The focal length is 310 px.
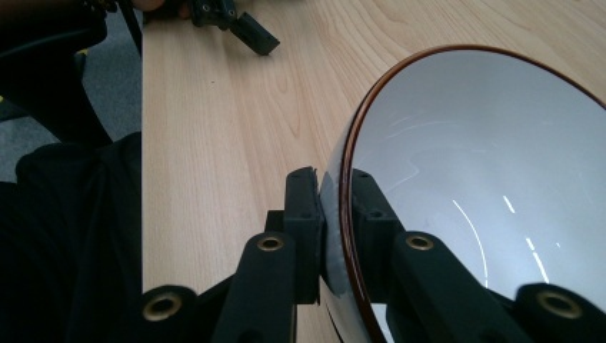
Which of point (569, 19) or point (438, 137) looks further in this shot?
point (569, 19)

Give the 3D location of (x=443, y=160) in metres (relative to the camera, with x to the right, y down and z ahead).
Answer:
(0.062, -0.005, 0.136)

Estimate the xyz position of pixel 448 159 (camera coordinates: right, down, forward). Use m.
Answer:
(0.064, -0.005, 0.136)

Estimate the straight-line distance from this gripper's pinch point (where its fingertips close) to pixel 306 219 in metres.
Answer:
0.038

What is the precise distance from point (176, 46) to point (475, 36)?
0.937 feet

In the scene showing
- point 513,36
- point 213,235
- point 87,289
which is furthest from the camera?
point 513,36

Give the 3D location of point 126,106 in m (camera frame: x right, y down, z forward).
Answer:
(-0.591, -0.218, 1.038)

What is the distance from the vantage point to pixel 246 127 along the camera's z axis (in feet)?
0.835

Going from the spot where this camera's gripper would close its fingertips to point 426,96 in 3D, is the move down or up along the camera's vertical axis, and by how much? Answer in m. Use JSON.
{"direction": "up", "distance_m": 0.033}

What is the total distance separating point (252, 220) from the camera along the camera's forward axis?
8.48 inches

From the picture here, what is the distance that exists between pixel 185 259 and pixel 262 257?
0.538 feet

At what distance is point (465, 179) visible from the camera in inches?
5.47

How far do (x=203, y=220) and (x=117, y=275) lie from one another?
0.378ft

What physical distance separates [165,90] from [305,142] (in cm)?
14.4

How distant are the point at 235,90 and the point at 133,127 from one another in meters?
0.870

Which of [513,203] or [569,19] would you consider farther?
[569,19]

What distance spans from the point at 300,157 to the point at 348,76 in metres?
0.091

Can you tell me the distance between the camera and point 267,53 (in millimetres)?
288

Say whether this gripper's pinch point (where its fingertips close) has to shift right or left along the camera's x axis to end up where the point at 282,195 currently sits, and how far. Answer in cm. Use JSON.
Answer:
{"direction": "left", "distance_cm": 2.3}

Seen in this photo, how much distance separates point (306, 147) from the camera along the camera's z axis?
0.240m

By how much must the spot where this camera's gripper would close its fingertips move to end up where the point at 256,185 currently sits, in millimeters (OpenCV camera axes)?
(-43, 4, 116)

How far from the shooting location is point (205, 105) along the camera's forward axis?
0.270 m

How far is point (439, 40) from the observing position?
282 mm

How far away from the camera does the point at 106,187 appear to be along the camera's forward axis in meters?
0.300

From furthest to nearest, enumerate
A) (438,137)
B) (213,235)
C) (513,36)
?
1. (513,36)
2. (213,235)
3. (438,137)

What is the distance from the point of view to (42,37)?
1.031 ft

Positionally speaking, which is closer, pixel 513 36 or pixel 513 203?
pixel 513 203
